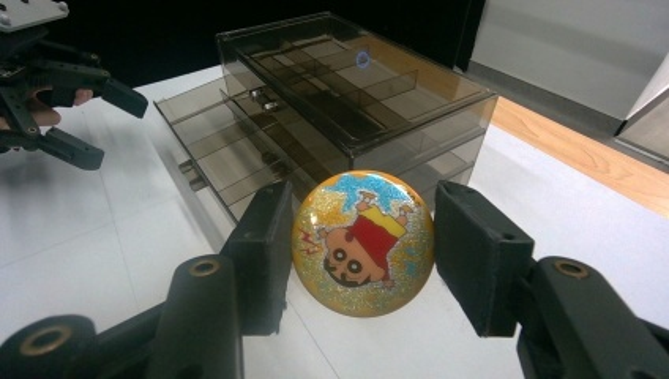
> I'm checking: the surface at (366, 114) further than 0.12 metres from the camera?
yes
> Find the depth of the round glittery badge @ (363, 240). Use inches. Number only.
3.3
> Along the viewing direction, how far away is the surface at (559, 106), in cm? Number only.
156.4
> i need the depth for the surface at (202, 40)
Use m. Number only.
0.840
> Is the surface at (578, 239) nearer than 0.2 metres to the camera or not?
no
